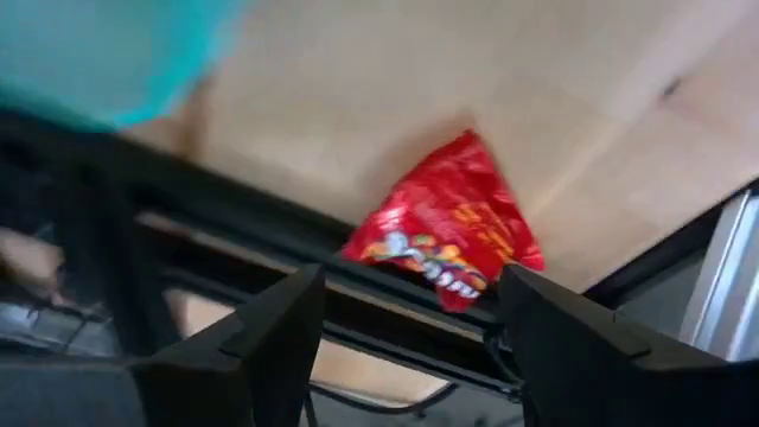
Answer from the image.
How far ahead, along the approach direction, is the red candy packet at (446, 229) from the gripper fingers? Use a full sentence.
Measured along the approach axis, the fingertips are short of the red candy packet at (446, 229) by 3.7 centimeters.
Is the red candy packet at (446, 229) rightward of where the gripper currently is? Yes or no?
yes
